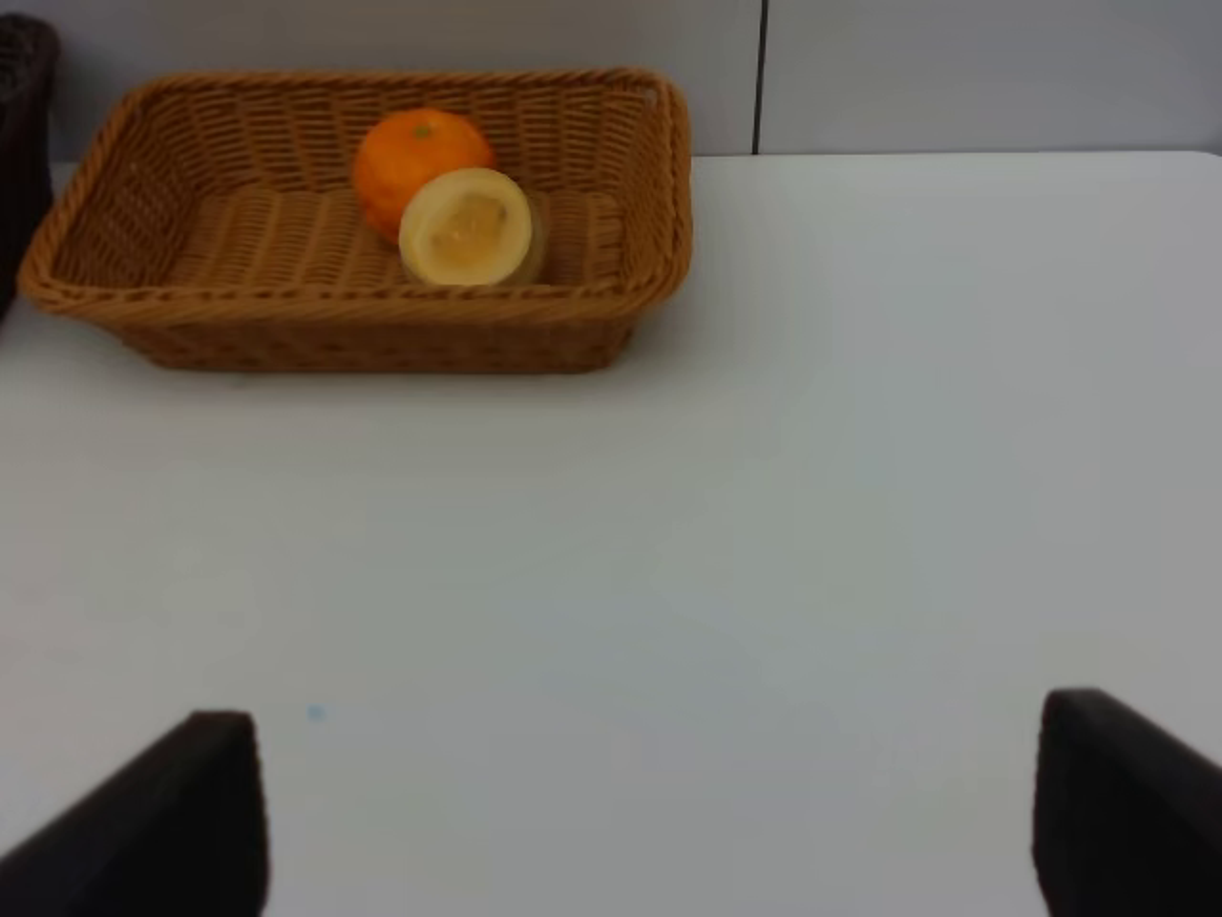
I want to know how far the tan basket is from the camera. Round it. Reply in plain English.
=> The camera sees the tan basket at a depth of 47cm.
Give an estimate of the overall length of the tan basket. Round it. Reply in plain English.
=> The longest measurement of the tan basket is around 29cm.
